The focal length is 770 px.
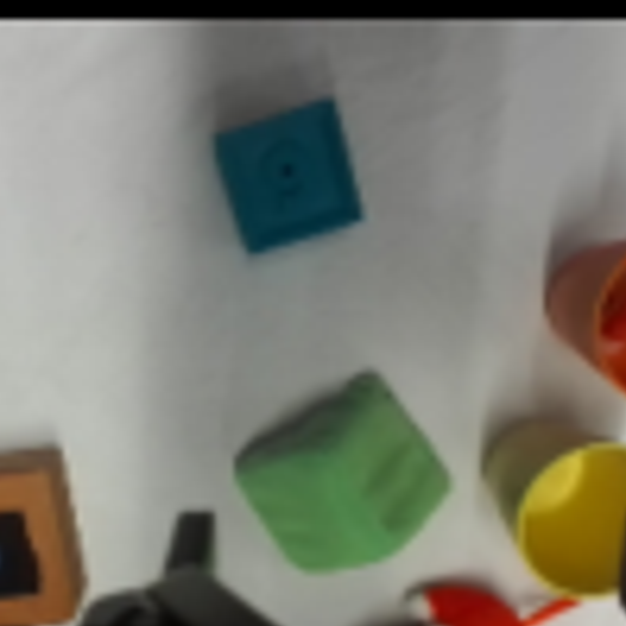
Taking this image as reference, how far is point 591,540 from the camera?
1.360 feet

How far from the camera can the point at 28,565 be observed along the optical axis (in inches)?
15.05

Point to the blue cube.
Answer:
(287, 173)

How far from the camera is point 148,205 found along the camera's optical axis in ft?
1.329

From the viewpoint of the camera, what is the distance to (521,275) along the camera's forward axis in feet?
1.414

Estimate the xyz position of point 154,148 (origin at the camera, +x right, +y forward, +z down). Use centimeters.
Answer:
(-8.1, 40.3, -8.3)

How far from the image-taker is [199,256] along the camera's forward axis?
1.347 ft

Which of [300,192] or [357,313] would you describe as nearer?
[300,192]

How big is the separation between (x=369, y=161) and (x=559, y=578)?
24.0 cm

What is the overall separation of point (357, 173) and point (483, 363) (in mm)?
125

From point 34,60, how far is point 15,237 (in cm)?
8.6

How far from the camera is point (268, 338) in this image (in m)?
0.419

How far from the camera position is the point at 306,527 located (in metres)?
0.402

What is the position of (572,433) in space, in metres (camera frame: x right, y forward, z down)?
(0.134, 0.400, 0.063)

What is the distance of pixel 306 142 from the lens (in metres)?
0.364

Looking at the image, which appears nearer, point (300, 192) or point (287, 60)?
point (300, 192)

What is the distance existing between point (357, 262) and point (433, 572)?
189mm

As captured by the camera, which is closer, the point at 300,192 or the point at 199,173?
the point at 300,192
